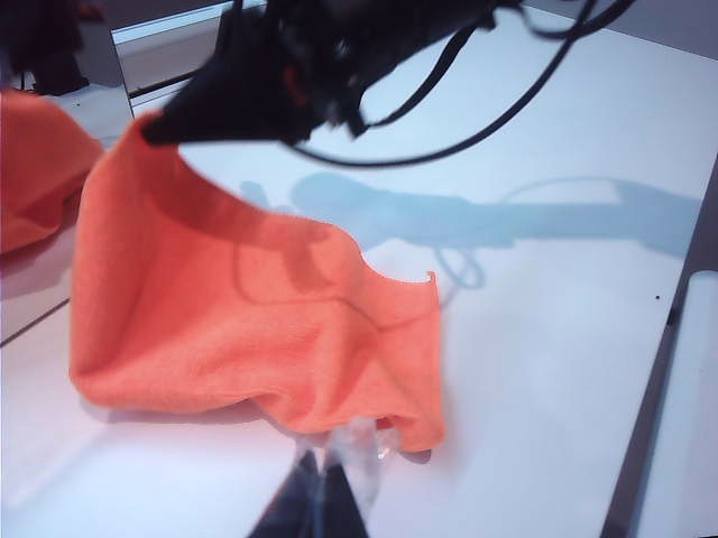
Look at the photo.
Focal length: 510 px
distance camera pixel (325, 37)
Report lengths in cm. Number only. Answer: 24.9
From the camera, how far is pixel (636, 402) (cm)? Number only. Answer: 34.0
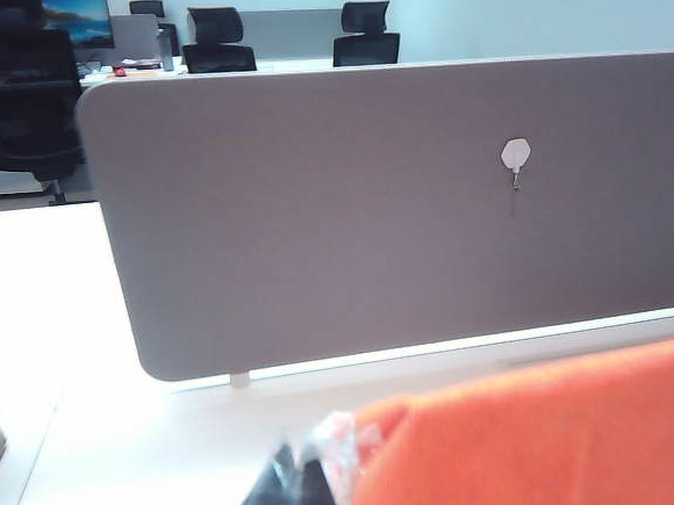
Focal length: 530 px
distance camera pixel (130, 60)
Report lengths in cm. Number only. Answer: 359.6
From the camera, how far is pixel (317, 490) (cm)? Number only. Answer: 8.2
